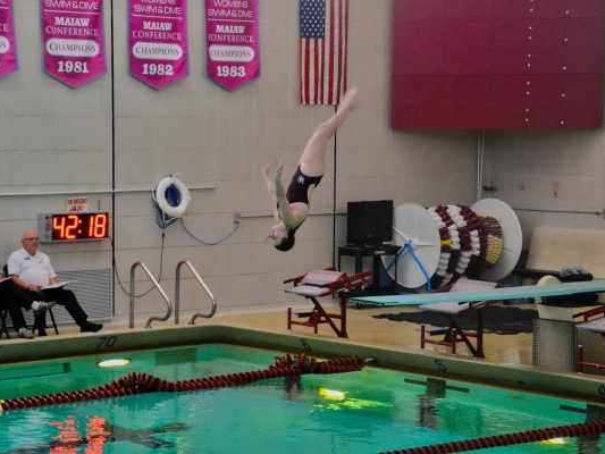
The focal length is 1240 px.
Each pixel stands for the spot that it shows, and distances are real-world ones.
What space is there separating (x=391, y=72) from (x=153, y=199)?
393 cm

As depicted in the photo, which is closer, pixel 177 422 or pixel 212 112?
pixel 177 422

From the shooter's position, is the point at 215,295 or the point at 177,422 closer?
the point at 177,422

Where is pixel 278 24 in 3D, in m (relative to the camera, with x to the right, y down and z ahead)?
(-0.30, -2.54, 15.52)

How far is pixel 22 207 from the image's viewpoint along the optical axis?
13.6m

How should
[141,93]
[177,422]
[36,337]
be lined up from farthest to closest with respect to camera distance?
1. [141,93]
2. [36,337]
3. [177,422]

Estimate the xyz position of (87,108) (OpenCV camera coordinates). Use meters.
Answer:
(-2.44, -1.35, 14.09)

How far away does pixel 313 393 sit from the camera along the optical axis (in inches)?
435

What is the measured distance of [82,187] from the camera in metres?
14.1

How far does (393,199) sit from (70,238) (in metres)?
4.81

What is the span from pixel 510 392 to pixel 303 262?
566 cm

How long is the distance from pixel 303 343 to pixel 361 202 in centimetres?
390

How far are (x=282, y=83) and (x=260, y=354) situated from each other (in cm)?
429

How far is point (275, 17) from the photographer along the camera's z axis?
15468 mm

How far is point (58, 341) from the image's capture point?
1210cm

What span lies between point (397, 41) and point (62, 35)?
4.79 meters

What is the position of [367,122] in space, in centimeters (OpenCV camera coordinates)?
(86, -139, 1639)

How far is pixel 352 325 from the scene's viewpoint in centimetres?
1445

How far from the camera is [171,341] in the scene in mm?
12911

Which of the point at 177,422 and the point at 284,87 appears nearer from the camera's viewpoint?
the point at 177,422

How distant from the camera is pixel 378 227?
16268 mm

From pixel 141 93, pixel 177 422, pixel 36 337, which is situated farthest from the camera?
pixel 141 93

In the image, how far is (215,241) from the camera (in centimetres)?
1521
